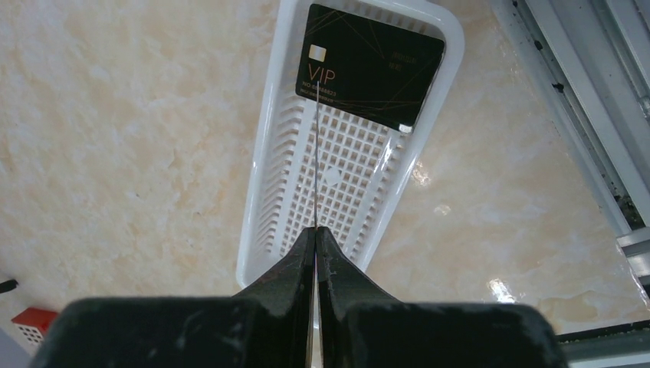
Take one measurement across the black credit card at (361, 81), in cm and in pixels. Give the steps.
True span: about 5.8 cm
Edges: (352, 113), (378, 22)
Span in the image = sqrt((378 - 352)^2 + (113 - 22)^2) = 95 px
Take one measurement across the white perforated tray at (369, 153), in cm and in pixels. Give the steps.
True span: about 10.7 cm
Edges: (258, 130), (416, 158)
Span in the image = sqrt((416 - 258)^2 + (158 - 130)^2) = 160 px
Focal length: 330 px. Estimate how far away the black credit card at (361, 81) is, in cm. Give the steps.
Depth = focal length * true span / span in the image = 330 * 5.8 / 95 = 20.1 cm
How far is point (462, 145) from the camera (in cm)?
23.0
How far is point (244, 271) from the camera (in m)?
0.31
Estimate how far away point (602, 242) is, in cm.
22.7
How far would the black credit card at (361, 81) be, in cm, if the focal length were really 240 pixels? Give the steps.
Depth = focal length * true span / span in the image = 240 * 5.8 / 95 = 14.7 cm
